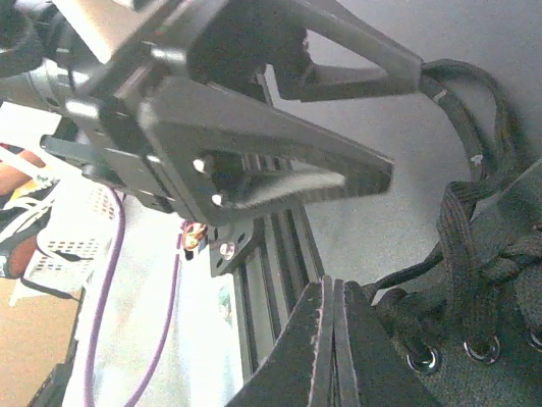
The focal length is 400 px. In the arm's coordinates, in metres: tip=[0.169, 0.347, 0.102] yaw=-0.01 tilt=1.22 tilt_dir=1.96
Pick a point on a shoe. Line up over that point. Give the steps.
Shoe: at (526, 307)
Where the gripper would land: (415, 322)
Error right in the picture ≈ 0.027 m
Error up in the picture ≈ 0.001 m
Picture right, in the arm's axes = (cos(yaw), sin(yaw)) = (cos(-0.01), sin(-0.01)) = (1.000, -0.010)
Picture up, in the arm's axes = (-sin(yaw), cos(yaw)) = (0.010, 1.000)
Move = error right * picture right + error up * picture up = 0.027 * (1.000, -0.010) + 0.001 * (0.010, 1.000) = (0.027, 0.001) m
New position = tip + move = (0.169, 0.347) + (0.027, 0.001) = (0.196, 0.348) m
Length of the move = sqrt(0.027^2 + 0.001^2) = 0.027 m
Lined up already (within 0.02 m)? 0.027 >= 0.02, so no
